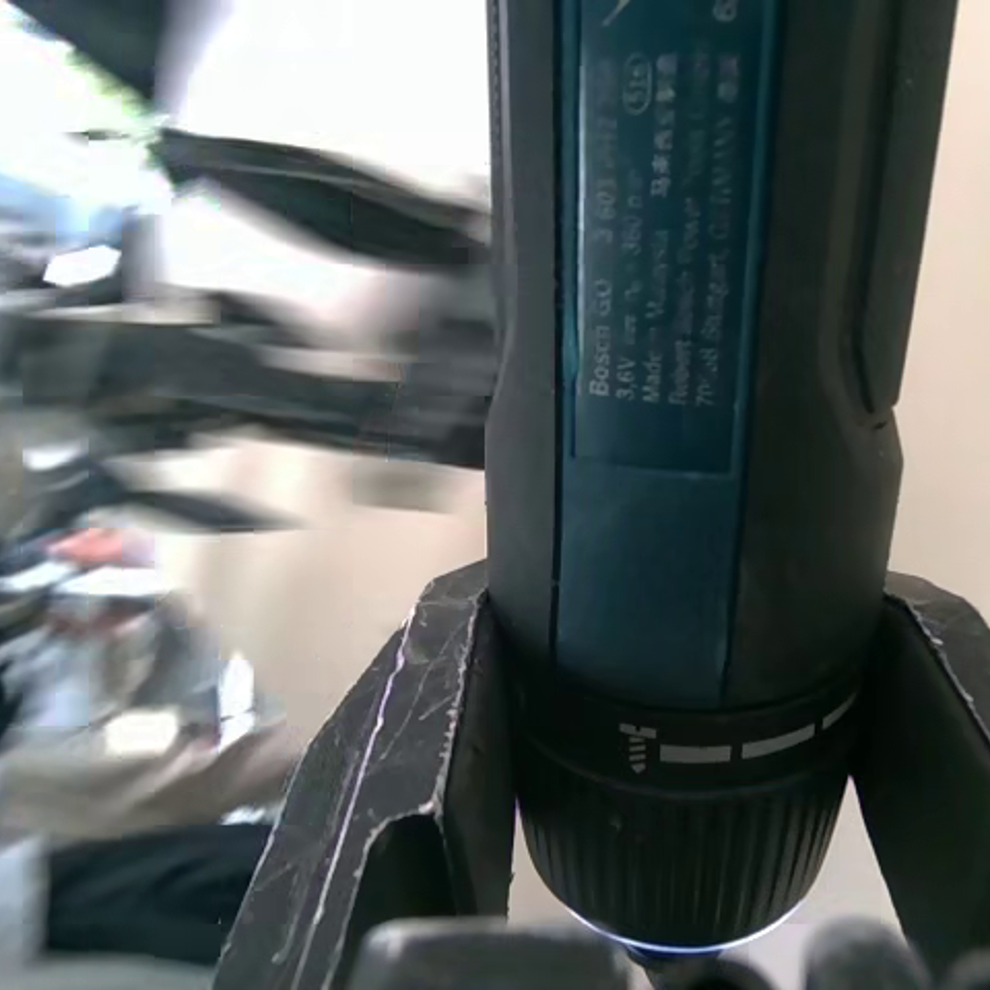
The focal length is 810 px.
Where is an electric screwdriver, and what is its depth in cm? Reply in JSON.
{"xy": [714, 163], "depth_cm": 5.4}
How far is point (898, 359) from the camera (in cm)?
6.3
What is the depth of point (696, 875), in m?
0.077
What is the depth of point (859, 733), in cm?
8.0
